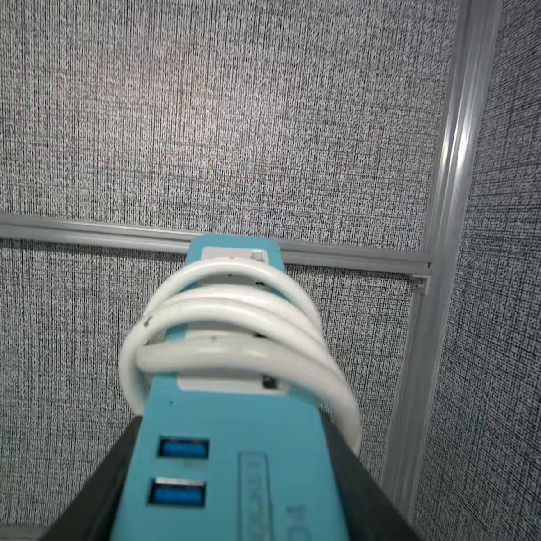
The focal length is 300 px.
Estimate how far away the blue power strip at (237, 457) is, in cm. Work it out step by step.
True span: about 4.8 cm
Opposite edges: (131, 457), (329, 457)
Span in the image = 329 - 131 = 198 px
Distance from the camera = focal length * true span / span in the image = 300 * 4.8 / 198 = 7.3 cm
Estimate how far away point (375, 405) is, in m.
0.494
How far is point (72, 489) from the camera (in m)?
0.492
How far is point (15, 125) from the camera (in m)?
0.440
